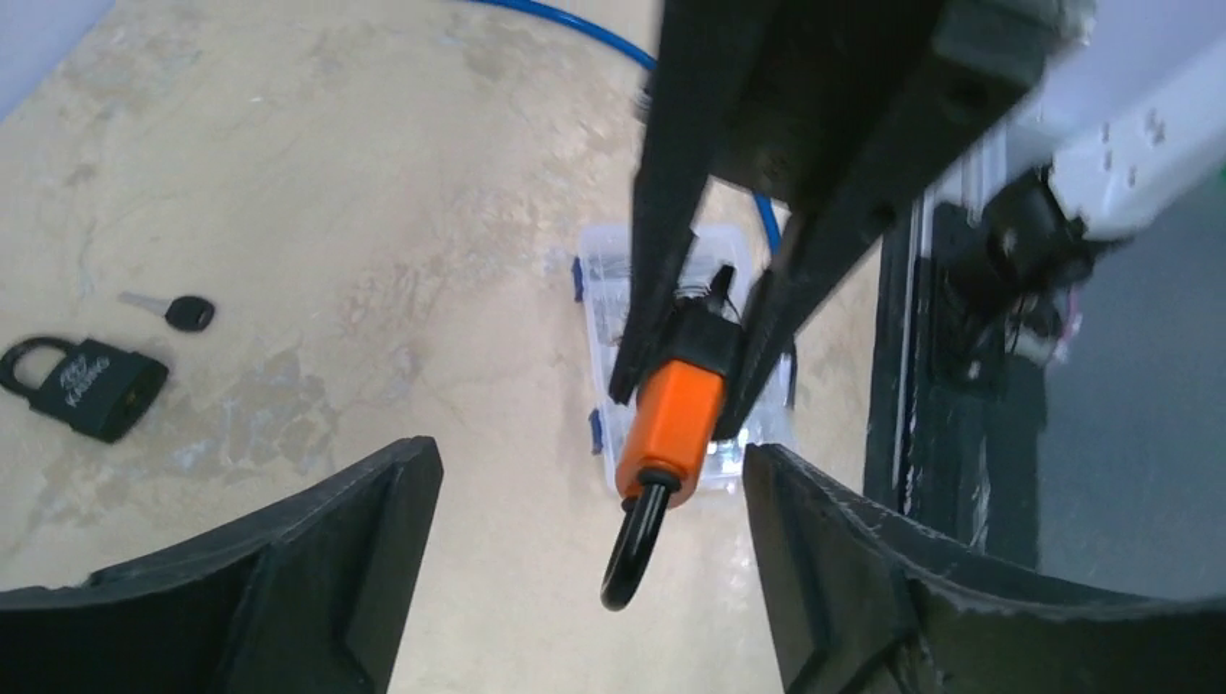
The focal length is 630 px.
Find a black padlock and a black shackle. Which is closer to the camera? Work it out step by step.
Black padlock: at (84, 386), depth ~ 37.8 cm
Black shackle: at (636, 544), depth ~ 14.3 cm
Compare the depths: 14.3 < 37.8
Answer: black shackle
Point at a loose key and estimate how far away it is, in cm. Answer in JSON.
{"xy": [181, 311], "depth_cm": 42.9}
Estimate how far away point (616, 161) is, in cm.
56.2
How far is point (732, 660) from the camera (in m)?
0.417
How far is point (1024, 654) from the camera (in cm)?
4.8
